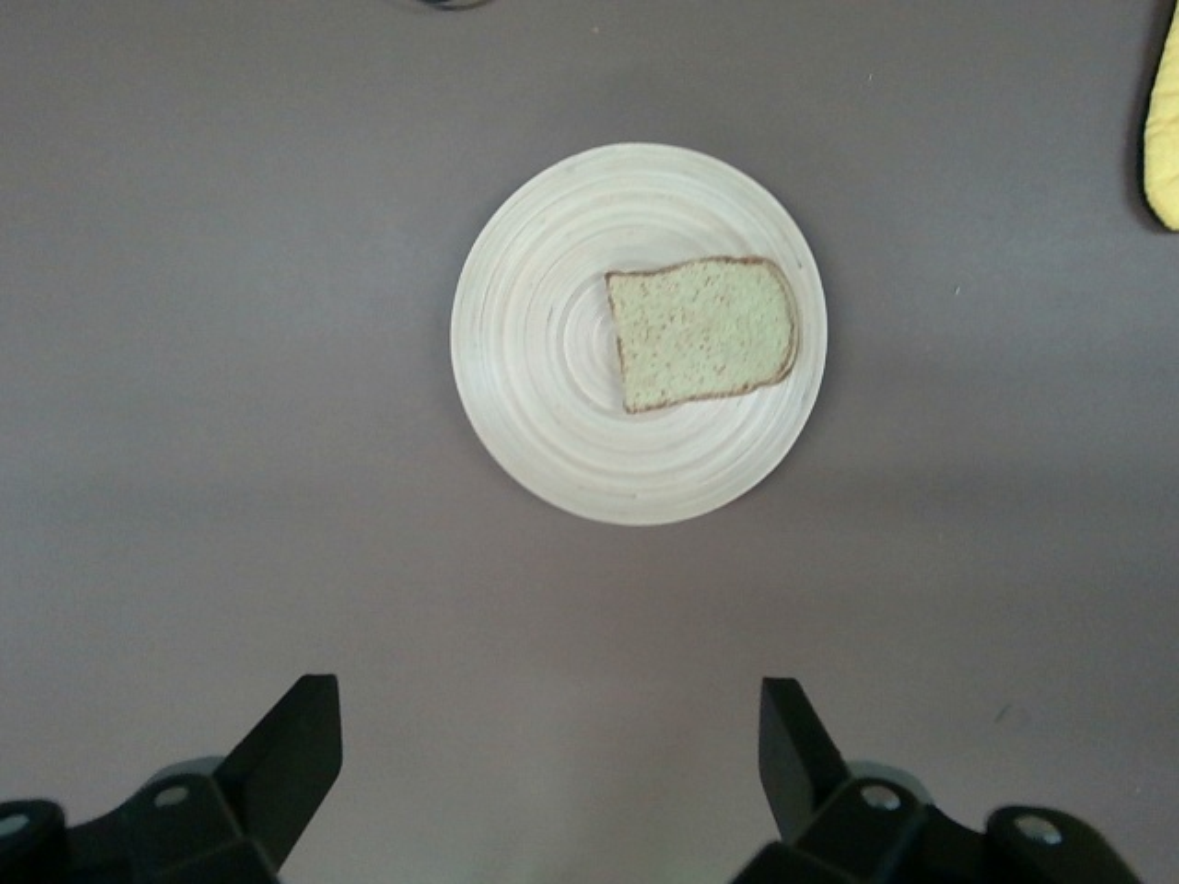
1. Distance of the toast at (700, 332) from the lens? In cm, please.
The camera is 56.8 cm from the toast at (700, 332).
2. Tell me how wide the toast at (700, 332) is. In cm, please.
Just about 14.5 cm.
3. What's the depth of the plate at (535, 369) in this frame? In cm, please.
60.5 cm, roughly.
